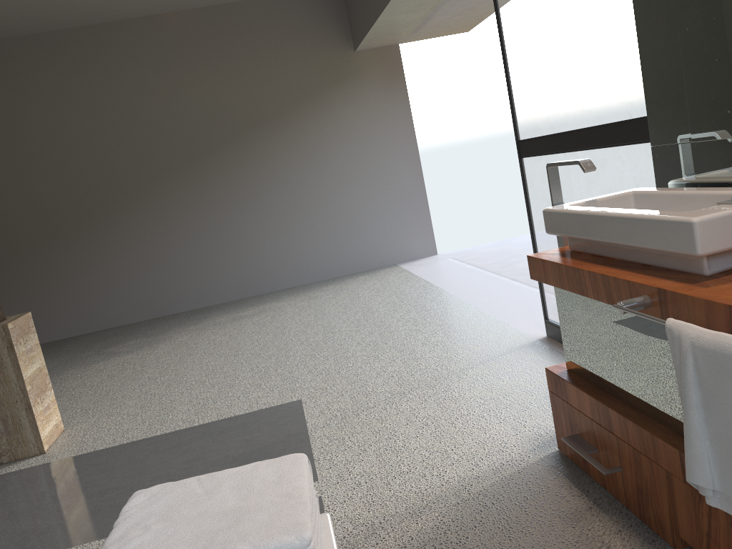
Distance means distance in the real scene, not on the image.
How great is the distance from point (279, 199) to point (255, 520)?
5986 millimetres

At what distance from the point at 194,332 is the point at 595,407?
426 centimetres

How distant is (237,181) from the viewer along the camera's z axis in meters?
6.67

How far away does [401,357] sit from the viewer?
12.0ft

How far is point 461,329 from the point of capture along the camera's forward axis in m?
3.97

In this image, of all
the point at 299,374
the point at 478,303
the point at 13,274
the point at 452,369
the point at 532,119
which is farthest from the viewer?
the point at 13,274

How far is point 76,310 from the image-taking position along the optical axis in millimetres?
6553

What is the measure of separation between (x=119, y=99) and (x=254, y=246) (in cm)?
199

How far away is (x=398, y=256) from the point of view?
7.06 meters

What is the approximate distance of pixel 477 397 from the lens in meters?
2.86

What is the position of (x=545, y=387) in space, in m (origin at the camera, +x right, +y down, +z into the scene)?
(0.80, 0.53, 2.81)

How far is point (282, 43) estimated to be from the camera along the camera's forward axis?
21.6 feet

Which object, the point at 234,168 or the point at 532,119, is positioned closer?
the point at 532,119

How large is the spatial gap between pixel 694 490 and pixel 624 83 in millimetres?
3518

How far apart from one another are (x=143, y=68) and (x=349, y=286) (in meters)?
3.03

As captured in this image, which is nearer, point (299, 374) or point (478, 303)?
point (299, 374)

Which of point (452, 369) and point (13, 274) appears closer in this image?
point (452, 369)

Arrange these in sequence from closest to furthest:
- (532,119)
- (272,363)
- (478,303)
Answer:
1. (272,363)
2. (478,303)
3. (532,119)

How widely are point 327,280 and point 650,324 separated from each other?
5.40 meters

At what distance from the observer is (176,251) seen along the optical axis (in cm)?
665

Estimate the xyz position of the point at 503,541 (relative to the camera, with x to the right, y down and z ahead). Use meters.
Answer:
(0.39, 0.77, 1.79)

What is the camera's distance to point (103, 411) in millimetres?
3780

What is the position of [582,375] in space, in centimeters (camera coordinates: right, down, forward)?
(69, 35, 204)
